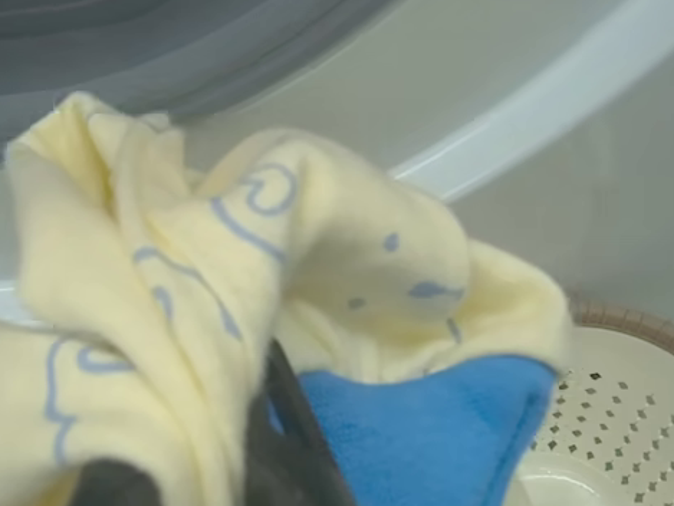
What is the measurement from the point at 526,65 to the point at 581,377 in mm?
194

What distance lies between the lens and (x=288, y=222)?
0.350ft

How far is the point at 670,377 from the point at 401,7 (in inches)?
8.86

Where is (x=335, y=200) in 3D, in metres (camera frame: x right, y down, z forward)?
(0.000, -0.008, 0.112)

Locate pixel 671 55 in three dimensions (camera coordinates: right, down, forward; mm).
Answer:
(106, -63, 244)

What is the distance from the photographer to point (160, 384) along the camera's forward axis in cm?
9.1

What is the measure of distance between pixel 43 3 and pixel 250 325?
8.16 inches

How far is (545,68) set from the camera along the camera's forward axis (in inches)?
10.19

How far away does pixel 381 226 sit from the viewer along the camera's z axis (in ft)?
0.388

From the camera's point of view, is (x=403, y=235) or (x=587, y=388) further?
(x=587, y=388)

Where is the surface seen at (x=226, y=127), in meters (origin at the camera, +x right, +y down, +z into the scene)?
(-0.039, -0.044, 0.244)

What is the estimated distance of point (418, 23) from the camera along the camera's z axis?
234 millimetres

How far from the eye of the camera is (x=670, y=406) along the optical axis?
0.358m

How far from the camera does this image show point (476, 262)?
5.07 inches

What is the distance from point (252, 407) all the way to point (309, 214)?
0.032m

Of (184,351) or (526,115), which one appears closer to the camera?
(184,351)

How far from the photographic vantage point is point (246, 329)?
0.098 meters

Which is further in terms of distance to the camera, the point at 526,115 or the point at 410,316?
the point at 526,115

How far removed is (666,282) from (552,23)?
0.606ft

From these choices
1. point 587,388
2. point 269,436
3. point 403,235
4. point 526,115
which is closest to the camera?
point 269,436

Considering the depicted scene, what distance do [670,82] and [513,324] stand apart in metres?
0.163

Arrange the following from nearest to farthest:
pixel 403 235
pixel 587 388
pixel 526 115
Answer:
pixel 403 235 < pixel 526 115 < pixel 587 388

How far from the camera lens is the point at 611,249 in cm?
33.8
